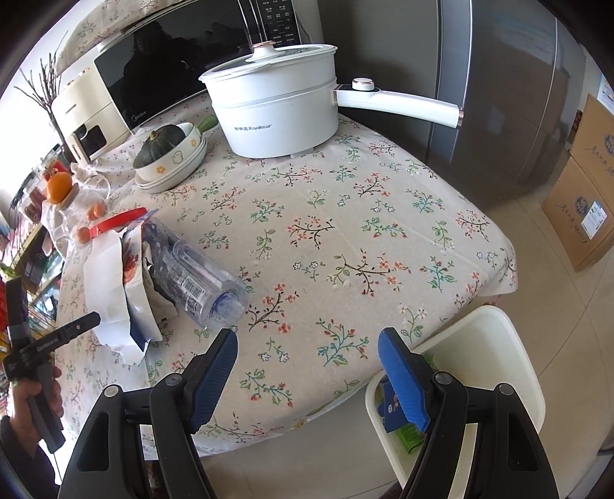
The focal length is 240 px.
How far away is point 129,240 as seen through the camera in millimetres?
220

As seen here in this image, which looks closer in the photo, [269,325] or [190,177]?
[269,325]

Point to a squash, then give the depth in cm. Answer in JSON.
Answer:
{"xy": [153, 147], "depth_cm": 31.6}

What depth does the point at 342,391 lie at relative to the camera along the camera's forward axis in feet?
0.64

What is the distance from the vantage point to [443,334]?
24.3cm

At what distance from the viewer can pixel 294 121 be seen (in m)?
0.31

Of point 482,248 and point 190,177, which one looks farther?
point 190,177

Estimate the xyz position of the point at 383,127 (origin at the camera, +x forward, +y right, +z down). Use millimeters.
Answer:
(535, 204, -389)

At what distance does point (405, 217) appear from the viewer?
274 millimetres

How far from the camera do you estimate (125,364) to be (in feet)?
0.74

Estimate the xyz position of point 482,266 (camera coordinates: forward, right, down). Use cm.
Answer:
(22.1, 20.2, -0.4)

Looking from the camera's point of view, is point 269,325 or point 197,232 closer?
point 269,325

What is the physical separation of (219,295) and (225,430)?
13.6cm

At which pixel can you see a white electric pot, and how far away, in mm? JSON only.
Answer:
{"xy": [276, 111], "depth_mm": 285}

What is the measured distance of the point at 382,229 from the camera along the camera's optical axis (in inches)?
10.60

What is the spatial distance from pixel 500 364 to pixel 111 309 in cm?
54.4

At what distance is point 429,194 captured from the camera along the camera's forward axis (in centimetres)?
28.9

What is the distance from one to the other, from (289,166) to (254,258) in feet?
0.59

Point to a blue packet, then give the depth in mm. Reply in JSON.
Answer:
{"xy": [391, 407], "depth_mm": 315}

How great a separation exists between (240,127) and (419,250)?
12.43 inches

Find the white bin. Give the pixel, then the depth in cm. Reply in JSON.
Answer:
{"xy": [499, 326], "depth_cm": 24.0}
